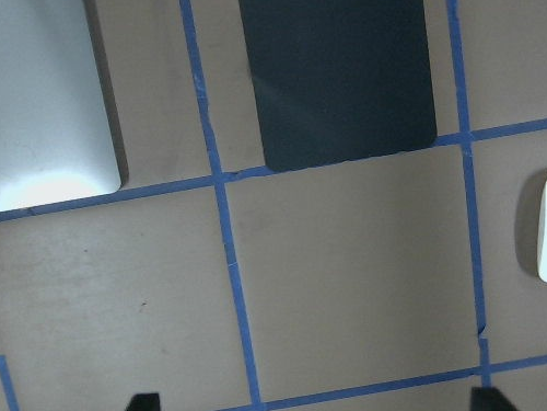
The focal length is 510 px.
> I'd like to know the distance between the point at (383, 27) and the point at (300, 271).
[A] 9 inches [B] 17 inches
A
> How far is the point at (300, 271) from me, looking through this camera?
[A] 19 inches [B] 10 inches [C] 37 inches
A
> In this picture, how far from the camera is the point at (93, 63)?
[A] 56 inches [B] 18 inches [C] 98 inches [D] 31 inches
B
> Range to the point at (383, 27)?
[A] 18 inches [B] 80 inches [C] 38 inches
A
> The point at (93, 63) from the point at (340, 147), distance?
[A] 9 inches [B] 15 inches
A
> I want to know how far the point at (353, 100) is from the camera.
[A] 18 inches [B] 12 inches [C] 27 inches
A
